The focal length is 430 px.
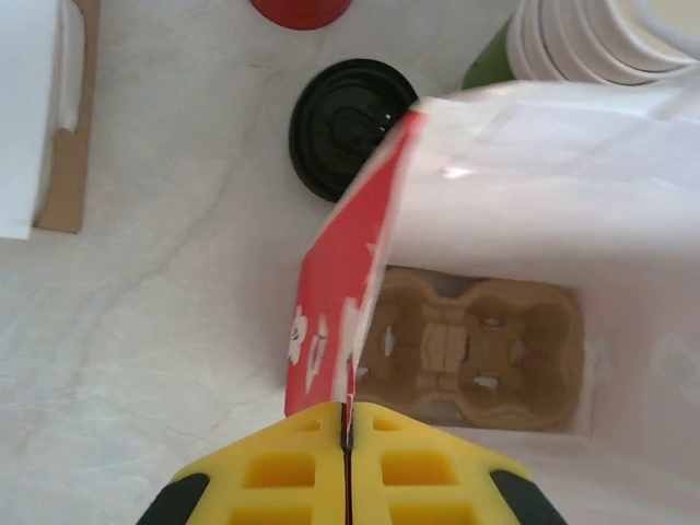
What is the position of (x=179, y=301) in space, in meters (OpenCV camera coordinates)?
(-0.122, 0.028, 0.318)

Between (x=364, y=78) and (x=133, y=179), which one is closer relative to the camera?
(x=364, y=78)

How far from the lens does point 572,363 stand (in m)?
0.258

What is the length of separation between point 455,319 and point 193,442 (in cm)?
21.4

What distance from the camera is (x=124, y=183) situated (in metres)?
0.310

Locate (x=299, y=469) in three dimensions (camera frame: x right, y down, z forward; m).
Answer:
(-0.007, 0.034, 0.070)

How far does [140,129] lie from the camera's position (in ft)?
1.021

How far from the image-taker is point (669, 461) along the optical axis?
0.205 meters

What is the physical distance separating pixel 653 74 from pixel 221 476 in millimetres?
248

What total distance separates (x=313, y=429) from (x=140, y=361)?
28.0cm

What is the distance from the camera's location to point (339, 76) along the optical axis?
0.886 ft

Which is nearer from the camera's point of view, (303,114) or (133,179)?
(303,114)

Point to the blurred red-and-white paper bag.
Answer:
(348, 279)

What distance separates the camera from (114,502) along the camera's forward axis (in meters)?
0.312

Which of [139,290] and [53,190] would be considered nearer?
[53,190]

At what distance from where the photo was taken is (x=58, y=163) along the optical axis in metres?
0.261

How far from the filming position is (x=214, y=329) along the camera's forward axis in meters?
0.323

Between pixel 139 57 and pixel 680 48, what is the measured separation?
32.7cm
